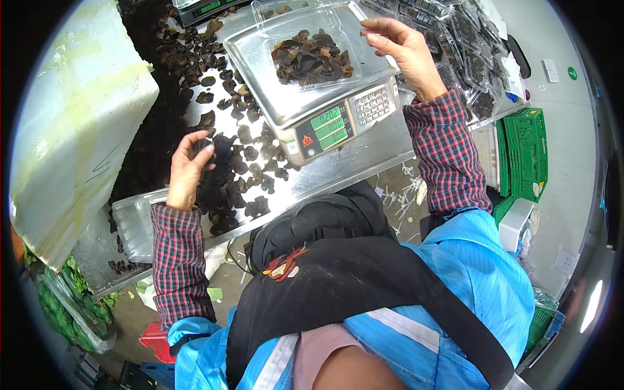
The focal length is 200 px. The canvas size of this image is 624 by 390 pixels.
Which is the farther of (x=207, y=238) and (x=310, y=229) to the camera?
(x=207, y=238)

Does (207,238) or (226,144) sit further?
(207,238)

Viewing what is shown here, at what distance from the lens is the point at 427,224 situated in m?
0.292

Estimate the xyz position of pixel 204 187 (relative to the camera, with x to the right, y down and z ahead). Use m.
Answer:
(-0.266, -0.031, 0.425)

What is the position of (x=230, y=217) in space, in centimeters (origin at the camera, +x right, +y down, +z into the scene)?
(-21.7, 4.3, 47.4)

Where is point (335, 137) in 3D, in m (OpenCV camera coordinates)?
(0.044, -0.149, 0.459)

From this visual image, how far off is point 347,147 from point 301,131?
0.157 meters

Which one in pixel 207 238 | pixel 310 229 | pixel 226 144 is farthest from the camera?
pixel 207 238

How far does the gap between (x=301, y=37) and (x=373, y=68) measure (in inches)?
7.09

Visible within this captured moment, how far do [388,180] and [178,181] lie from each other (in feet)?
4.584

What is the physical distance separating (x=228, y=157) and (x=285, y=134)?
0.502 ft

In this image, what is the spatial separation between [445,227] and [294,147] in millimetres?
333

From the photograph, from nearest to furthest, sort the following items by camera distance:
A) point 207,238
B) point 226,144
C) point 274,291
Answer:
point 274,291 < point 226,144 < point 207,238

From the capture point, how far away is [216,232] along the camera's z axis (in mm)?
480

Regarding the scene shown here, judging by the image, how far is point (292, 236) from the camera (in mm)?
362

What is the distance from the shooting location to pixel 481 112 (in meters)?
0.535

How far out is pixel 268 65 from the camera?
1.055 ft

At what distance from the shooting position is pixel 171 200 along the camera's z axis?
254mm

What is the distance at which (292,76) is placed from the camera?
315 millimetres

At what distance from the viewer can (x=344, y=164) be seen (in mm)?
522

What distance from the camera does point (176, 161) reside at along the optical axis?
0.264 meters

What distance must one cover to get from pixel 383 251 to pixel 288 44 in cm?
38.5
